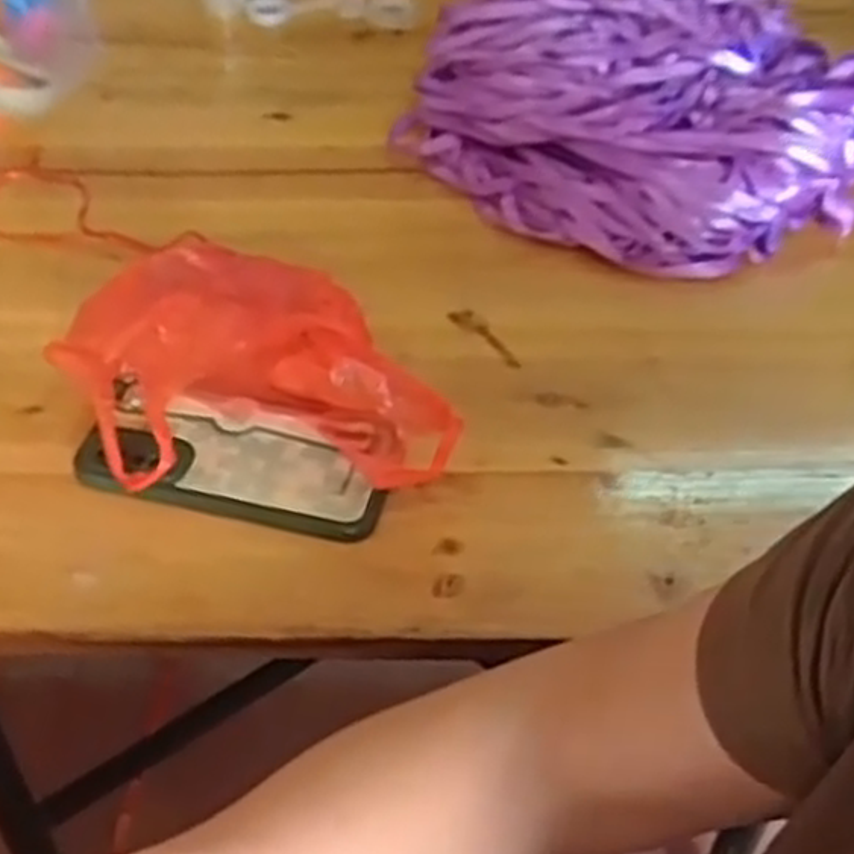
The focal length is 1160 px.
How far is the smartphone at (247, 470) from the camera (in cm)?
59.9
